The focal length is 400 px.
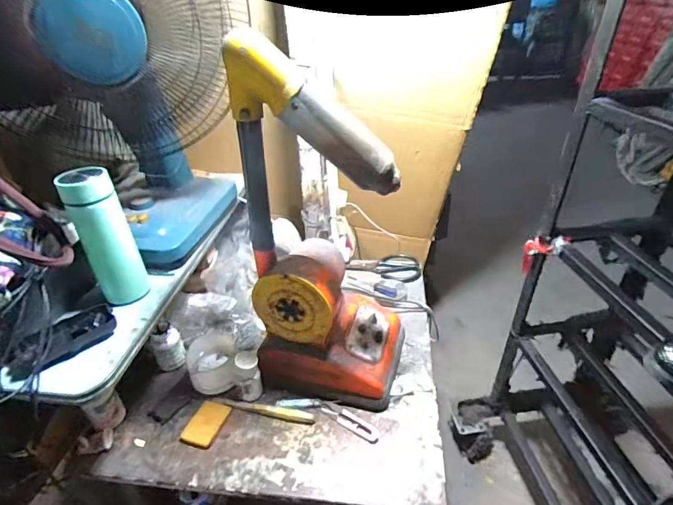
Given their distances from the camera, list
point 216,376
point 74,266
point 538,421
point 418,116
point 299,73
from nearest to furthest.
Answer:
point 299,73, point 74,266, point 216,376, point 418,116, point 538,421

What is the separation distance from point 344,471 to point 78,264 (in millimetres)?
481

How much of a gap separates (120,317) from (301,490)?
346mm

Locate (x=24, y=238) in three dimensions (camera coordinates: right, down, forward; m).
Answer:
(-0.393, -0.018, 0.492)

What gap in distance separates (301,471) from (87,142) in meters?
0.774

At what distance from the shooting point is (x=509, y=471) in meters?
0.928

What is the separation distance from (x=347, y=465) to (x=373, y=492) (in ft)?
0.164

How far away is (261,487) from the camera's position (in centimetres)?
54.8

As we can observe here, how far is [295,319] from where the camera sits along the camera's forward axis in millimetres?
612

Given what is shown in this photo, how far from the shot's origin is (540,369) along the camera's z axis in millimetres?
737

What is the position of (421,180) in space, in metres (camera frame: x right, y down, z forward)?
(0.201, -0.170, 0.939)

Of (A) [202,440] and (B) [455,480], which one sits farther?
(B) [455,480]

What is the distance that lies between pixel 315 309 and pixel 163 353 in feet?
1.018

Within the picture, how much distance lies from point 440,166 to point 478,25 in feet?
0.926

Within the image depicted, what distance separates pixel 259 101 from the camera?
0.472 m

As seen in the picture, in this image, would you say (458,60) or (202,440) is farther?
(458,60)

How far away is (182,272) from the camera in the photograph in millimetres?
656

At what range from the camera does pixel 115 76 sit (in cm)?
54.9

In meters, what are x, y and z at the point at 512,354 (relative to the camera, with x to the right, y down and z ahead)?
(0.368, 0.212, 0.834)

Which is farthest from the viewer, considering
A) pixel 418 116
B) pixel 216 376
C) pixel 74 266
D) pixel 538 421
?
pixel 538 421

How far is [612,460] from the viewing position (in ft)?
2.623

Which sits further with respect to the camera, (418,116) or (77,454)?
(418,116)

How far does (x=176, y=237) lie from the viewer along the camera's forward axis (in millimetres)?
676
